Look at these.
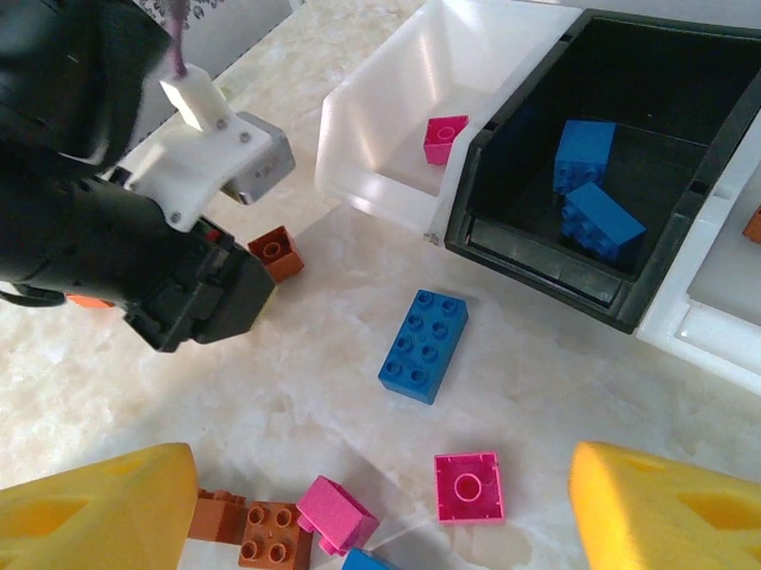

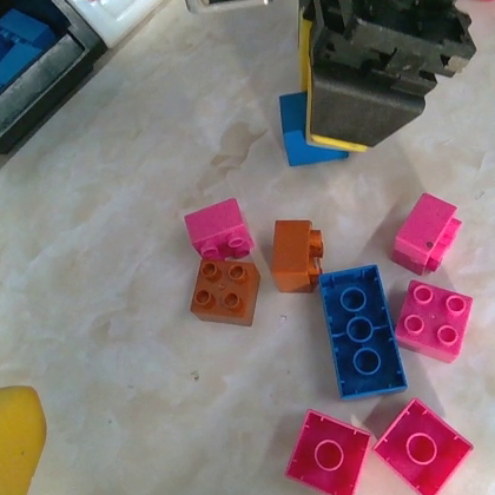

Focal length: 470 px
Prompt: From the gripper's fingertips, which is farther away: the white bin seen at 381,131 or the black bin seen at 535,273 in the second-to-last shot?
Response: The white bin

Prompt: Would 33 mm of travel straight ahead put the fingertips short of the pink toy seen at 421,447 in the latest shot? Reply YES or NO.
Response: YES

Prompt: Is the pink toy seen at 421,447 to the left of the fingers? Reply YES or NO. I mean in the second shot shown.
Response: NO

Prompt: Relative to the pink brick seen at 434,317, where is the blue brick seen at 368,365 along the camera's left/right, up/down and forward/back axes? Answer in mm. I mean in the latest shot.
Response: Left: 33 mm; down: 23 mm; back: 2 mm

